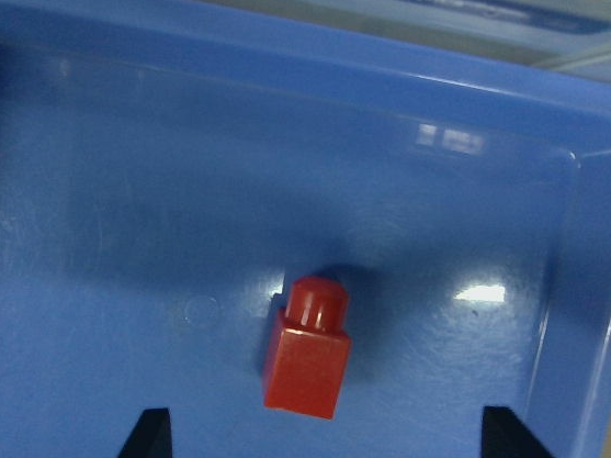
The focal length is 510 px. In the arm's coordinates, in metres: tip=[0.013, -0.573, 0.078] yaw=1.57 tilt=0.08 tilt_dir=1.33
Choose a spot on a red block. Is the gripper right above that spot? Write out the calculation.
Red block: pixel (309, 345)
Where the gripper would land: (308, 351)
Error right in the picture ≈ 0.001 m
Error up in the picture ≈ 0.002 m
Picture right, in the arm's axes = (cos(yaw), sin(yaw)) = (cos(1.57), sin(1.57)) = (0.001, 1.000)
Picture up, in the arm's axes = (-sin(yaw), cos(yaw)) = (-1.000, 0.001)
Move = error right × picture right + error up × picture up = 0.001 × (0.001, 1.000) + 0.002 × (-1.000, 0.001) = (-0.002, 0.001) m
Goal = tip + move = (0.013, -0.573) + (-0.002, 0.001) = (0.011, -0.572) m
Length of the move = √((-0.002)² + 0.001²) = 0.002 m
Lined up (within 0.02 m)? 0.002 < 0.02, so yes
